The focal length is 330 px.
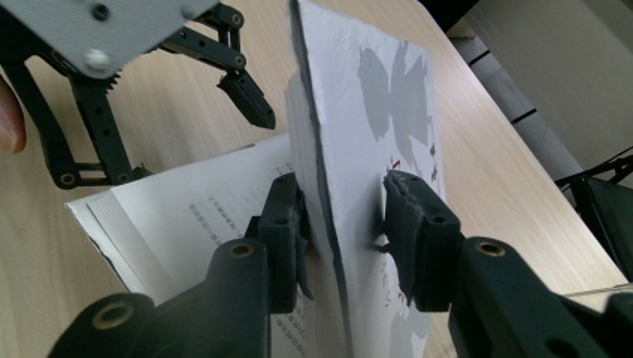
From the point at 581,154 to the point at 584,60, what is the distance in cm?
35.0

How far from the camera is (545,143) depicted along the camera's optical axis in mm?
1600

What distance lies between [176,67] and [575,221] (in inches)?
18.86

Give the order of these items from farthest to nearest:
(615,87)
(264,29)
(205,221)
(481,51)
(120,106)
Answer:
(481,51) > (615,87) > (264,29) > (120,106) > (205,221)

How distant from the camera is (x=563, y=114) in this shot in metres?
1.261

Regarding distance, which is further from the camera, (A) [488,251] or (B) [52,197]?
(B) [52,197]

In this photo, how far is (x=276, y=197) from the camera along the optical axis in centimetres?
8.9

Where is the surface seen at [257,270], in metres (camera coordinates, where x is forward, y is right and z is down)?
(0.062, -0.011, 0.018)

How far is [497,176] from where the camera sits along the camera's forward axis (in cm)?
38.0

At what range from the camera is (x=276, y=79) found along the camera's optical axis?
0.322 metres

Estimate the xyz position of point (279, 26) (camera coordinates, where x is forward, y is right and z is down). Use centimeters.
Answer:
(35.9, -4.0, -16.9)

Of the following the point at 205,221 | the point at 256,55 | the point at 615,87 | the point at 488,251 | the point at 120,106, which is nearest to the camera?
the point at 488,251

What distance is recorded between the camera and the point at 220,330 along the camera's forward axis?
4.8 cm

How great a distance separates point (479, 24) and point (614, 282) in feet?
4.512

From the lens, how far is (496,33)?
1373 millimetres

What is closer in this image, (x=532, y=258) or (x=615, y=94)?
(x=532, y=258)

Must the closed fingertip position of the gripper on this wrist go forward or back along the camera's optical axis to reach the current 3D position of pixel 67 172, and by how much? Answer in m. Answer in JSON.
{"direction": "forward", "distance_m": 0.035}

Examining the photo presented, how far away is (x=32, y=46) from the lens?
0.129 metres

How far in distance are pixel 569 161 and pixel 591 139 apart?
435mm

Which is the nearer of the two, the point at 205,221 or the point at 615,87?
the point at 205,221

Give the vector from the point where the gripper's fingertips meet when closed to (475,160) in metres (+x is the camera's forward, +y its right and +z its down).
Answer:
(0.267, 0.178, -0.028)

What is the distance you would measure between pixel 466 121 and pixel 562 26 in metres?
1.148

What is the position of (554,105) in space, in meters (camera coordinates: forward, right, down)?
(1.278, 0.947, -0.292)

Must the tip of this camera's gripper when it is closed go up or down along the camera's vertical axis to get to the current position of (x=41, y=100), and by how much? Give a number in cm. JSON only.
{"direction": "up", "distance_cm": 3.9}

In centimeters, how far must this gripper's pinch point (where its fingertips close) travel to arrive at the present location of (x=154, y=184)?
9.9

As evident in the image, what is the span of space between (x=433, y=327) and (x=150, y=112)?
0.286m

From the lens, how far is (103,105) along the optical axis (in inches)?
5.85
